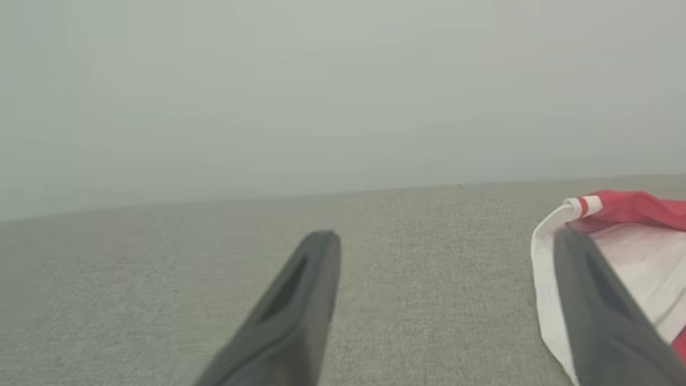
pixel (414, 6) or pixel (193, 244) farther away: pixel (414, 6)
distance from camera to pixel (169, 153): 63.6 centimeters
deeper of pixel (684, 87) and pixel (614, 231): pixel (684, 87)
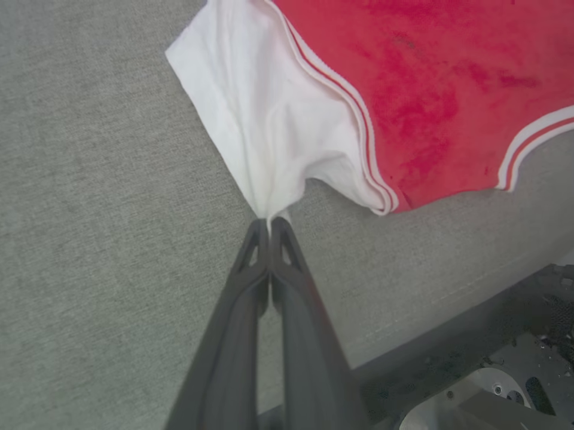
pixel (54, 149) or pixel (412, 399) farther away: pixel (412, 399)
distance from camera to pixel (494, 375): 35.6 centimeters
deeper of pixel (342, 202) and pixel (426, 409): pixel (426, 409)
